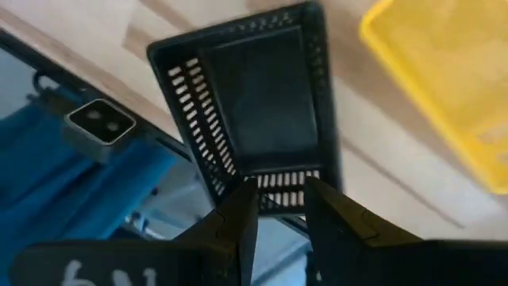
Please check if the fingers are aligned to the black basket at pixel (240, 70) within 3 centimeters.
(A) No
(B) Yes
(A)
What offset, measured in the gripper's frame, separates the fingertips from the yellow basket at pixel (436, 40)?
(A) 11.7 centimeters to the left, 6.2 centimeters down and 9.8 centimeters forward
(B) 11.7 centimeters to the right, 6.2 centimeters down and 9.8 centimeters forward
(C) 11.7 centimeters to the left, 6.2 centimeters up and 9.8 centimeters forward
(D) 11.7 centimeters to the right, 6.2 centimeters up and 9.8 centimeters forward
(D)
I want to know how far the black basket at pixel (240, 70) is from the camera.
(A) 21.7 centimeters
(B) 36.1 centimeters
(C) 99.7 centimeters
(D) 60.0 centimeters
(A)
